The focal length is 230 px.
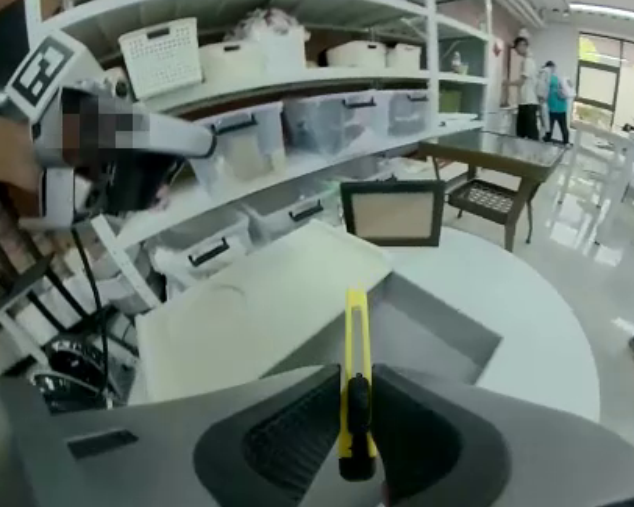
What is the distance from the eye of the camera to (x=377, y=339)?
0.243 m

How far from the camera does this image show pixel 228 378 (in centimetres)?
17.0

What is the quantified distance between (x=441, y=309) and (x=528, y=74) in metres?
3.723

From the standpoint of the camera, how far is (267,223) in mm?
1064

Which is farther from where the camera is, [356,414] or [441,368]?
[441,368]

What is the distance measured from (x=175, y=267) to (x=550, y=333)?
1.162 meters

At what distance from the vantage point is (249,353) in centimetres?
18.4

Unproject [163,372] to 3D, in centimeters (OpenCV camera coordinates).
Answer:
(-13.7, 10.1, 18.1)

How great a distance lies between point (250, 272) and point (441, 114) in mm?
2206

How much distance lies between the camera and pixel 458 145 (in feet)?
2.958

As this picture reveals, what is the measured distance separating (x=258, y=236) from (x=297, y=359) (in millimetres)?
940

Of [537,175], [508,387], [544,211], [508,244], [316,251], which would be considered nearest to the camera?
[508,387]

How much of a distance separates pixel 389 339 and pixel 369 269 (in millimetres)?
83

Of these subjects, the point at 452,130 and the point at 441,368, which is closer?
the point at 441,368

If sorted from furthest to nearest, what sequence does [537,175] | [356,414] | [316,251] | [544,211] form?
[544,211]
[537,175]
[316,251]
[356,414]

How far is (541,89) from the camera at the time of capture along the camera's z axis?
1810 millimetres

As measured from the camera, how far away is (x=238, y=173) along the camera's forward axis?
0.962 meters

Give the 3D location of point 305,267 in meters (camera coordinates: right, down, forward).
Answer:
(-0.013, 0.015, 0.253)

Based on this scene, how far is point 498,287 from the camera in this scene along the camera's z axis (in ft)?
0.835

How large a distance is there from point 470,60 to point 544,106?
149.0 cm

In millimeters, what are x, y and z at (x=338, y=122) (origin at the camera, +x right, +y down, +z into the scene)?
(82, -607, 1011)

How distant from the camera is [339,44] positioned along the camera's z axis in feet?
4.793

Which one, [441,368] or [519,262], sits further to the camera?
[519,262]
